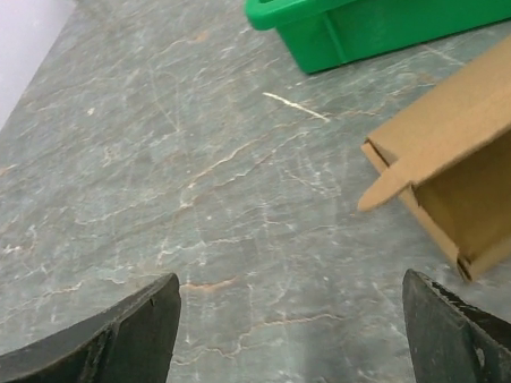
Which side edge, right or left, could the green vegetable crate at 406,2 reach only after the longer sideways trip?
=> left
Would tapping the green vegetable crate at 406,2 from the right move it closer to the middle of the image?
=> yes
